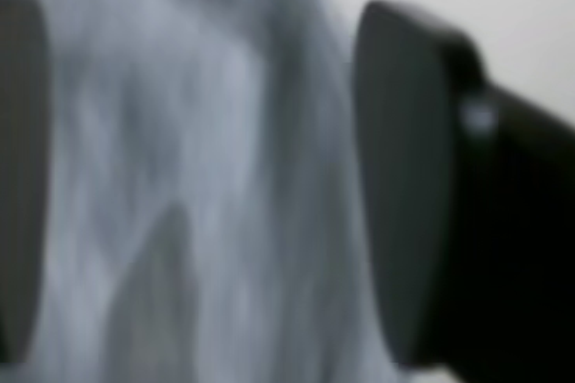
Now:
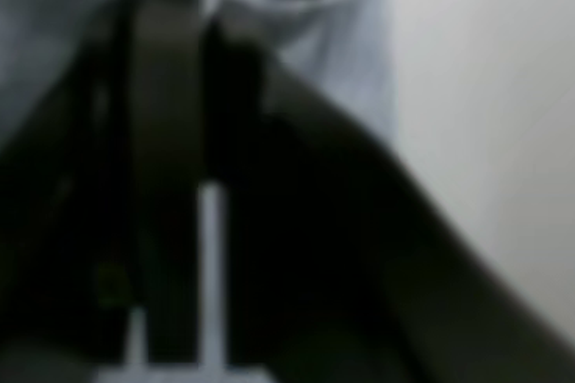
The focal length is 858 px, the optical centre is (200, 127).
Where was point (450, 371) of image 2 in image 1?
on the gripper
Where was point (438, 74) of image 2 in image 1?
out of view
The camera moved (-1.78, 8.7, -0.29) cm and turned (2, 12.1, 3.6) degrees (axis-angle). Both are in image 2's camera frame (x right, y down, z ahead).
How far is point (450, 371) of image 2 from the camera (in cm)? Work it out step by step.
Match in image 1: it moves with the camera, so can't triangulate
Depth by eye ≈ 6.2 cm
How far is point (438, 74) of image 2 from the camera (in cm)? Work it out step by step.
Match in image 1: out of view, so can't triangulate
Depth by eye ≈ 21.8 cm
